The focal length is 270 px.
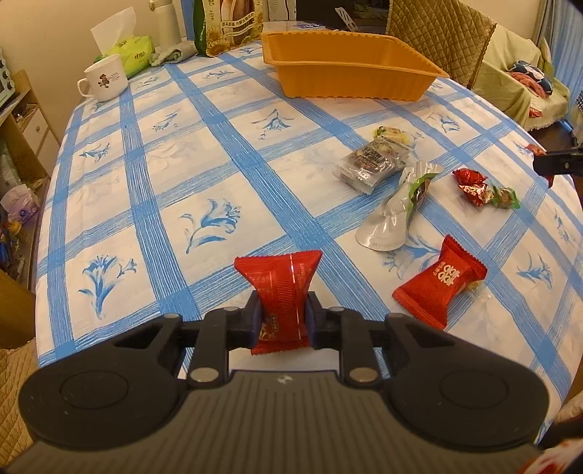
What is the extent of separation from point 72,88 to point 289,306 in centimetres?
141.7

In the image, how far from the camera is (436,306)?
6.26 inches

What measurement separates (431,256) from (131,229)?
270mm

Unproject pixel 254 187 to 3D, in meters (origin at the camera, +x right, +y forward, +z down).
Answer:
(-0.028, 0.252, -0.040)

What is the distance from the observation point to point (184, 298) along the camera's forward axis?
0.19 metres

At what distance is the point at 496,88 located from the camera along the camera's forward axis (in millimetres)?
1246

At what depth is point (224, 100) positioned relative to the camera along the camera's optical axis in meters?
0.36

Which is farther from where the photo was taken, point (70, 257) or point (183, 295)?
point (70, 257)

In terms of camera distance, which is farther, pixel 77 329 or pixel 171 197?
pixel 171 197

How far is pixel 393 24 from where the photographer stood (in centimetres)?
78.2

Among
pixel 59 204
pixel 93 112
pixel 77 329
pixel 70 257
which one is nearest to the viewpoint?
pixel 77 329

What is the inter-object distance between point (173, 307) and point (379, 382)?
168 mm

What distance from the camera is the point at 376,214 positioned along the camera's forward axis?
217 mm

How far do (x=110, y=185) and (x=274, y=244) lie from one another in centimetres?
21.4

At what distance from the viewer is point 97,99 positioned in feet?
1.38

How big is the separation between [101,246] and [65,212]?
101mm

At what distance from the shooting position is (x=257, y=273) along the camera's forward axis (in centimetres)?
14.2

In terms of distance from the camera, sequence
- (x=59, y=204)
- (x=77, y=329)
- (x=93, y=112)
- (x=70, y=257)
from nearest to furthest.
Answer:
1. (x=77, y=329)
2. (x=70, y=257)
3. (x=59, y=204)
4. (x=93, y=112)

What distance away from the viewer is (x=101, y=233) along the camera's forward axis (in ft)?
0.75

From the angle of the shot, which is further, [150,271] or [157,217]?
[157,217]

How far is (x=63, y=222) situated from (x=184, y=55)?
1.529ft

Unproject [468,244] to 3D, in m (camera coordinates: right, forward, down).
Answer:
(0.168, 0.207, 0.013)

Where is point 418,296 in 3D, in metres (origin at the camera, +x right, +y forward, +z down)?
(0.094, 0.171, 0.047)
